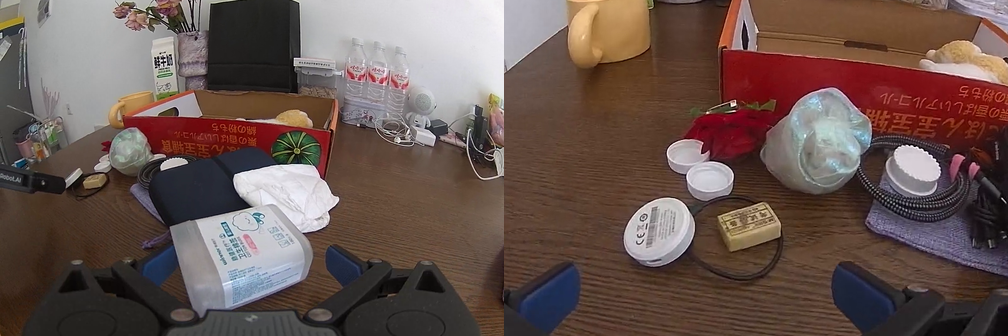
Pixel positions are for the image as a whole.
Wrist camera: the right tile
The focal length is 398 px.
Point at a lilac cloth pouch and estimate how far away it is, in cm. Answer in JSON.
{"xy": [937, 238], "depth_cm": 21.2}
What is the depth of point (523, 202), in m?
0.252
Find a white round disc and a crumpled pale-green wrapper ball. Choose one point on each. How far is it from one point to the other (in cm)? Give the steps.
White round disc: at (660, 230), depth ≈ 21.0 cm
Crumpled pale-green wrapper ball: at (817, 148), depth ≈ 21.7 cm
Difference across the image ≈ 9.8 cm
Depth difference = 21.7 − 21.0 = 0.7 cm
Distance = √(difference across the image² + depth difference²) = √(9.8² + 0.7²) = 9.8 cm
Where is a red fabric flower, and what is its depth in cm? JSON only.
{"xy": [727, 134], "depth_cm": 25.5}
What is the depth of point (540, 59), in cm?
45.3
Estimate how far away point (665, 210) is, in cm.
21.7
